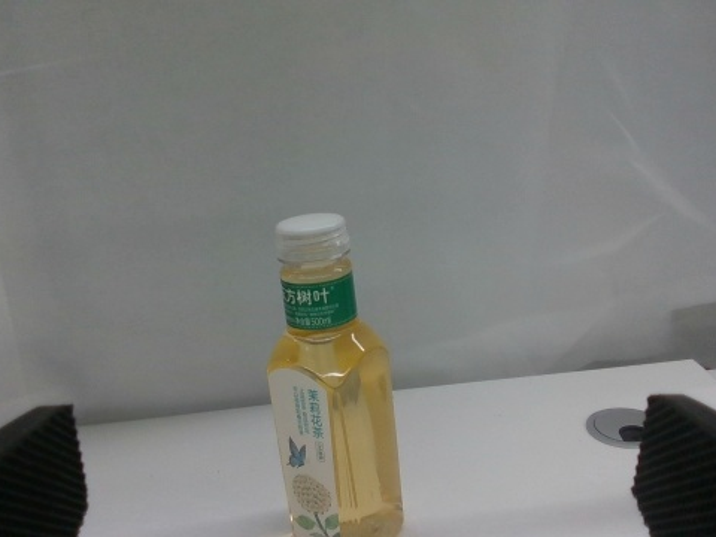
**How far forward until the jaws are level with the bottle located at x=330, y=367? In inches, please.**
About 8.5 inches

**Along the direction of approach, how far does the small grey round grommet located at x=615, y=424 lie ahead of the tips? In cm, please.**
About 34.1 centimetres

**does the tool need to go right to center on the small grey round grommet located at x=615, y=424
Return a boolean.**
True

